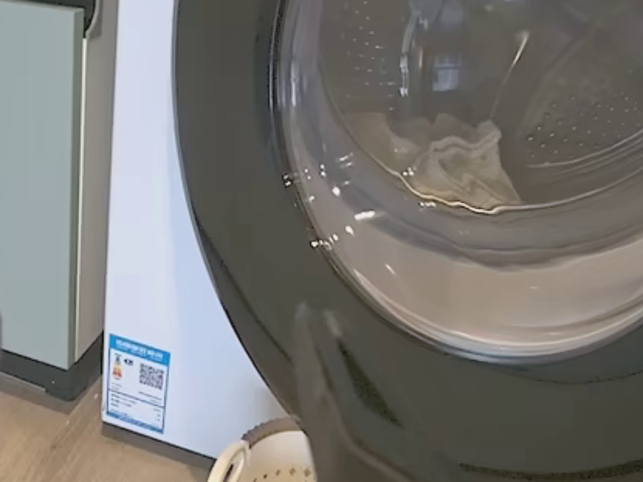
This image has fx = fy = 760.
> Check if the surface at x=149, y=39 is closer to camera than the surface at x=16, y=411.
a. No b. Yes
b
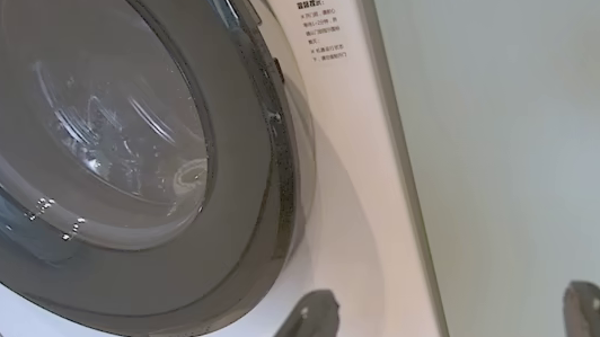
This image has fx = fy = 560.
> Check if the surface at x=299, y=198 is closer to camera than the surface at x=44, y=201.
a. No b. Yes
b
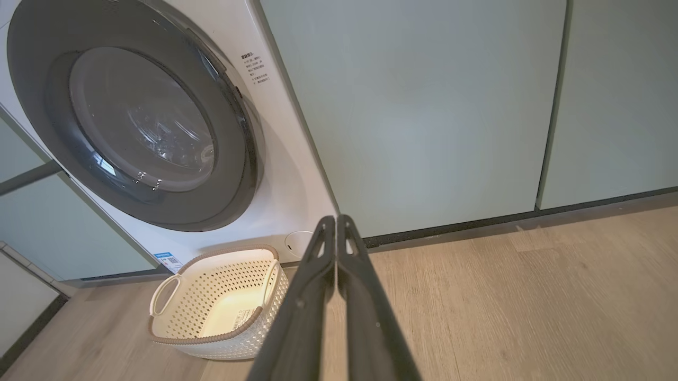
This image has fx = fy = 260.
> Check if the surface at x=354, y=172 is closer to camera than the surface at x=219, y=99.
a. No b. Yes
a
